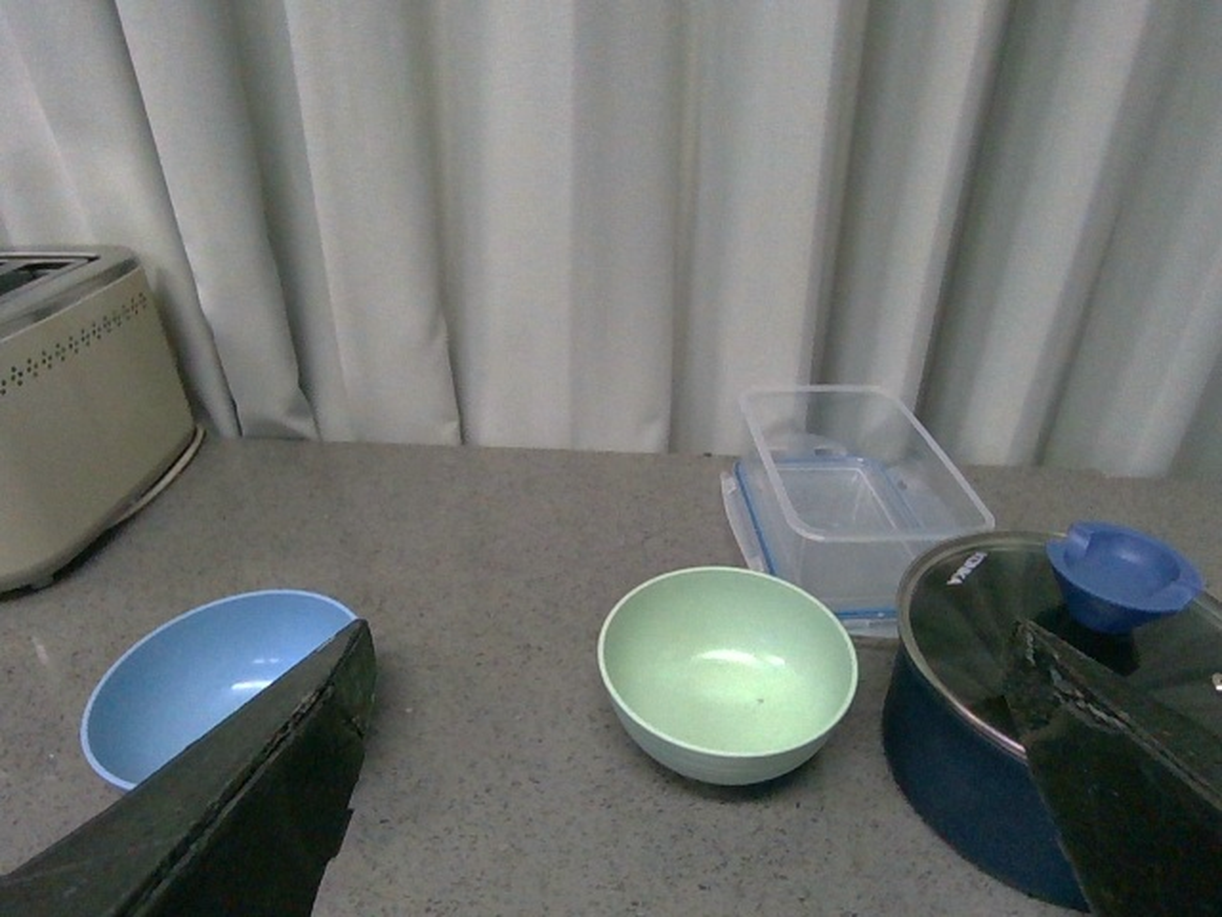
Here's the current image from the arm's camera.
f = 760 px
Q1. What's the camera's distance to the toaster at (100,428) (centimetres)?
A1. 55.8 cm.

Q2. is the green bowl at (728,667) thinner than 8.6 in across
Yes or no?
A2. Yes.

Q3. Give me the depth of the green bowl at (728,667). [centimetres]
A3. 44.4 cm.

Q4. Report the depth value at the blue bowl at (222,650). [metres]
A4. 0.427 m.

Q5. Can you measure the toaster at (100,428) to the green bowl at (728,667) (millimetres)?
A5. 484 mm.

